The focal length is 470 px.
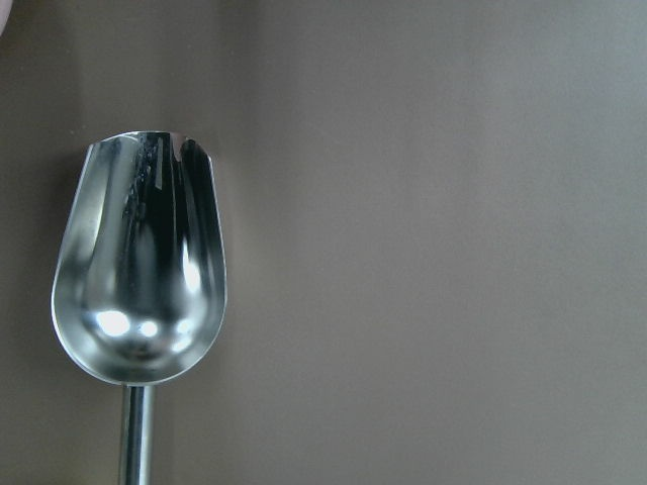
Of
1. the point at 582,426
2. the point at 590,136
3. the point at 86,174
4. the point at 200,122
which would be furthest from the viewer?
the point at 582,426

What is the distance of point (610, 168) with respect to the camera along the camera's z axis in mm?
317

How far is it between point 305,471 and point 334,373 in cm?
7.7

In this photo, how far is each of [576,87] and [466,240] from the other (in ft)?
0.402

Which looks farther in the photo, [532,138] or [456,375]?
[456,375]

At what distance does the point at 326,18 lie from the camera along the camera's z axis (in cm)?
28.6

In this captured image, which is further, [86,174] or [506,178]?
[506,178]

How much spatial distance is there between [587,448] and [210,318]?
299 millimetres

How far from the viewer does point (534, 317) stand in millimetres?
331

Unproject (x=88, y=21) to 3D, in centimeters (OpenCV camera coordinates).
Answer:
(-14.0, -13.0, 27.5)

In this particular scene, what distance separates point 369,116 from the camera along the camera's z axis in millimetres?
298

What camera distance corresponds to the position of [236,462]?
33.1cm

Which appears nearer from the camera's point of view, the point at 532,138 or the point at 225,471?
the point at 532,138

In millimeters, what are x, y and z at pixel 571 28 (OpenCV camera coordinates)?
(158, -136, 299)

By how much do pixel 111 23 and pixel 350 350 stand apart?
25.4cm

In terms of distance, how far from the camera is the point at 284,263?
0.310 m

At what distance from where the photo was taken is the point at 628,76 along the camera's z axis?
0.307 metres

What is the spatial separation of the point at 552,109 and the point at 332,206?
0.158m

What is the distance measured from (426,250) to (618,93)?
163mm

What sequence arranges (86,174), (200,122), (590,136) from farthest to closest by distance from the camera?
(590,136) → (200,122) → (86,174)

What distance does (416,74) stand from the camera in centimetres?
29.6

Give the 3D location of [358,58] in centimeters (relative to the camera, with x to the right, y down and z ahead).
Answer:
(2.1, -11.4, 29.1)

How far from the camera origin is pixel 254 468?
0.333 metres
